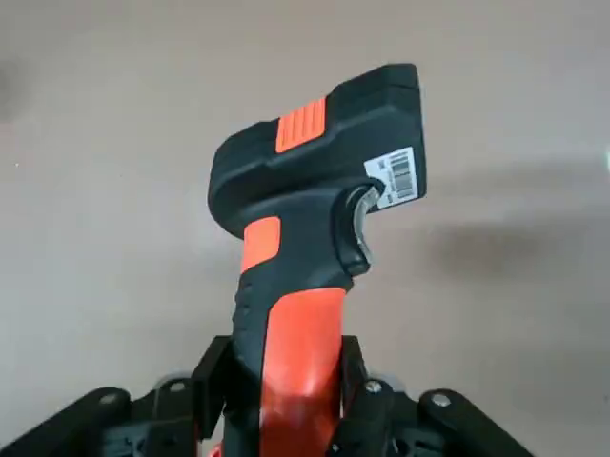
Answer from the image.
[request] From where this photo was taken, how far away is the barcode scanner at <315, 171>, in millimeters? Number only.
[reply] 142
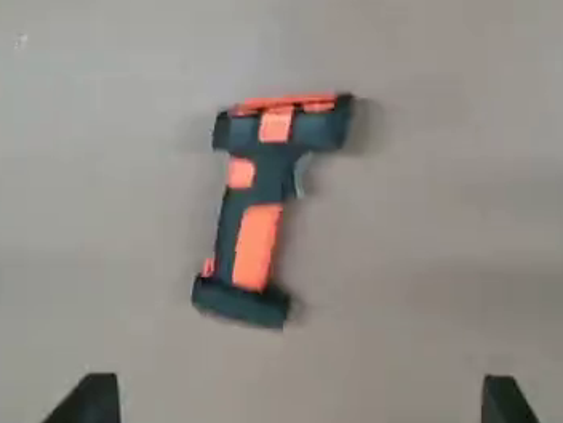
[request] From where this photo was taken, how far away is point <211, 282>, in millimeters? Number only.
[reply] 523
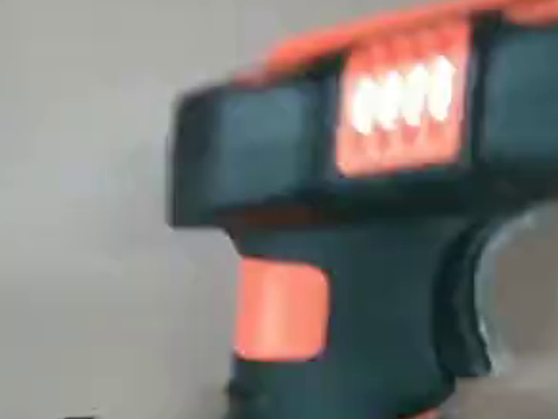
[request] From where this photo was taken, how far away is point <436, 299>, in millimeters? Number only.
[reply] 131
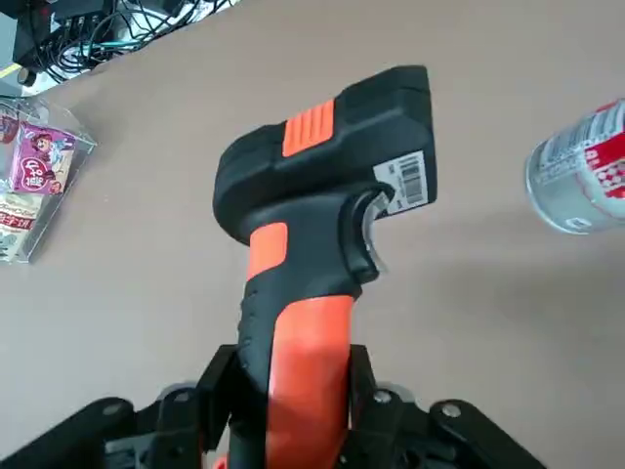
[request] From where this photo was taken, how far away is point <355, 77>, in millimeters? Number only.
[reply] 501
